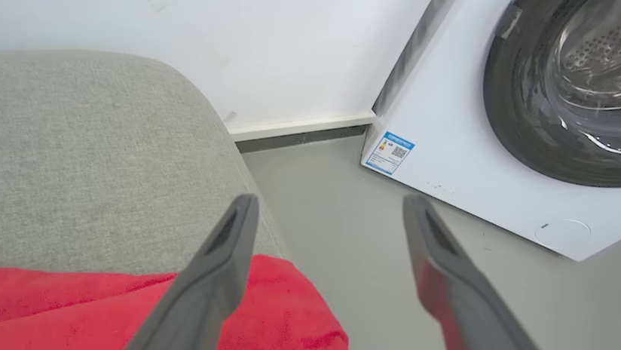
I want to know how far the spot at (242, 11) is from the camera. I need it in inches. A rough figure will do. Approx. 21 inches.
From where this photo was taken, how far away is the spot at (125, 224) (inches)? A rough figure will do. Approx. 9 inches.
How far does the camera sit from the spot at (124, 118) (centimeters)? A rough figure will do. Approx. 30 centimeters.
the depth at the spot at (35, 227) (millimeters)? Approx. 218 millimeters.
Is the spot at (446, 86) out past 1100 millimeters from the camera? No.
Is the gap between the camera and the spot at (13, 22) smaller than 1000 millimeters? Yes.
